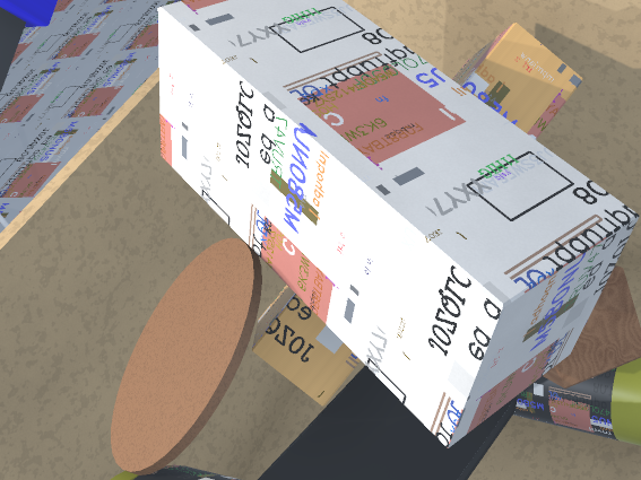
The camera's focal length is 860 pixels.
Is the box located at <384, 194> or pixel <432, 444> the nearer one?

The box located at <384, 194>.

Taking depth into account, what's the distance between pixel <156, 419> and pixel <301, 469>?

0.085 metres.

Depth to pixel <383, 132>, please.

0.288 metres.

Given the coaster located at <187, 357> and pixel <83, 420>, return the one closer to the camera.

The coaster located at <187, 357>.

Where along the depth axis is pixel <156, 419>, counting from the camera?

0.338 metres.

